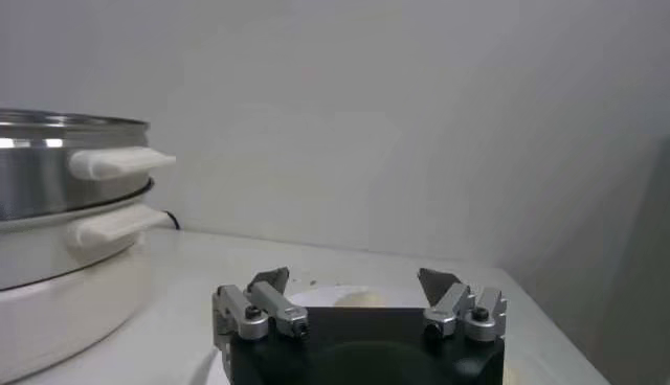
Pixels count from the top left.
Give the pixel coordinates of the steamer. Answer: [63, 178]
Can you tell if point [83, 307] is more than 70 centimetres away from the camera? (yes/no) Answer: No.
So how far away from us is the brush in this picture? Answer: I can't spot any brush.
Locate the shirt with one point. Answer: I can't find the shirt in this picture.
